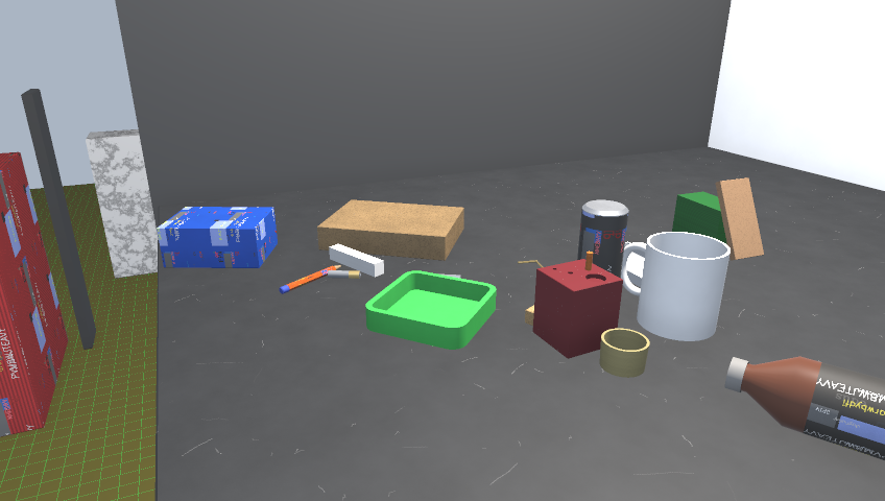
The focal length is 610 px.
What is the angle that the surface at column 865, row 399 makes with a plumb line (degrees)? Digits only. 51
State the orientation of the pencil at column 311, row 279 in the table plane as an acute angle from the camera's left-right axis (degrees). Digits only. 52
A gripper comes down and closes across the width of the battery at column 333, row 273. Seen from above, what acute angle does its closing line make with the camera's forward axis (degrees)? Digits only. 4
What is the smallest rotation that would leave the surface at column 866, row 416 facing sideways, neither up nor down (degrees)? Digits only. 26
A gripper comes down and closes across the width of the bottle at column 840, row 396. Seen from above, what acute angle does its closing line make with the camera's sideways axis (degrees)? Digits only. 54
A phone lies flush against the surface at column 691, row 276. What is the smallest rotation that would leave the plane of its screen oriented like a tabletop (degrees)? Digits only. 90
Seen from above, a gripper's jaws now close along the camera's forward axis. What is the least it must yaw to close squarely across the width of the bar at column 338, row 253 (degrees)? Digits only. 42
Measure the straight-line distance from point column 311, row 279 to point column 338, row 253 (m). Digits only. 0.08
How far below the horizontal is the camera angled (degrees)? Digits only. 22
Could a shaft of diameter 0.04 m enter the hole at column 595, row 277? no
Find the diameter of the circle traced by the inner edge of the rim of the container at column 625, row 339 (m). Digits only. 0.04
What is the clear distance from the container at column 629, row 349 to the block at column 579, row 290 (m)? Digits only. 0.01
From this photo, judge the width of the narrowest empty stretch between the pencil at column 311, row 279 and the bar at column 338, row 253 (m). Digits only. 0.01
